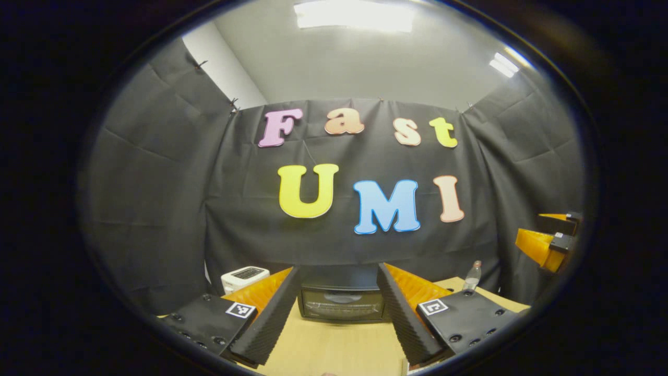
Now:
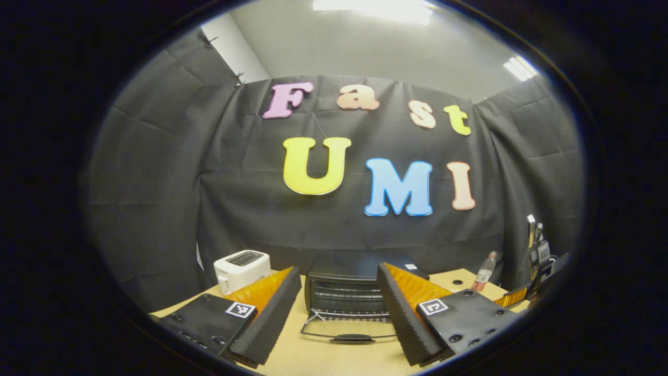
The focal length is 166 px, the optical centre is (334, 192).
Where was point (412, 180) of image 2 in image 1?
[398, 199]
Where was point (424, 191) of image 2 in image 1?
[410, 208]
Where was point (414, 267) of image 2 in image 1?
hidden
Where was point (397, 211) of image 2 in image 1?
[386, 228]
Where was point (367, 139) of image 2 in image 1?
[353, 163]
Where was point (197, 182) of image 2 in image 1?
[202, 207]
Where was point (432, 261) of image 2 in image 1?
[424, 271]
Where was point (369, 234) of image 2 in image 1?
[360, 250]
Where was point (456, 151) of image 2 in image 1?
[442, 165]
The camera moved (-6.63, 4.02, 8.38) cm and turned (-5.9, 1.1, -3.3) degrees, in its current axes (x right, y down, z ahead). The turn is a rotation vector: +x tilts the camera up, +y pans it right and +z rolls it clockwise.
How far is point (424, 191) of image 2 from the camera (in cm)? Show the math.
Match in image 1: (410, 208)
Lens distortion: too large to triangulate
Depth ≈ 77.3 cm
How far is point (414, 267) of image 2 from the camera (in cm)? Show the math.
Match in image 1: hidden, so can't triangulate
Depth ≈ 43.3 cm
